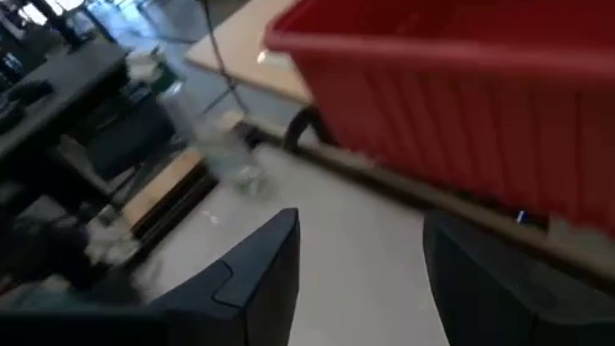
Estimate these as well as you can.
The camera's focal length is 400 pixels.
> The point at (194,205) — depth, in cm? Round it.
Maybe 76 centimetres.
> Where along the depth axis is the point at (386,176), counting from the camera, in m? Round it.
Around 0.58 metres.
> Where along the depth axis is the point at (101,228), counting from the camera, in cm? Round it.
Roughly 74 centimetres from the viewpoint.
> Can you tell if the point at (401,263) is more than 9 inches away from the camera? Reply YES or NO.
YES
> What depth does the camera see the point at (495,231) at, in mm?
The camera is 437 millimetres from the point at (495,231).
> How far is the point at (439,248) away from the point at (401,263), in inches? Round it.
16 inches
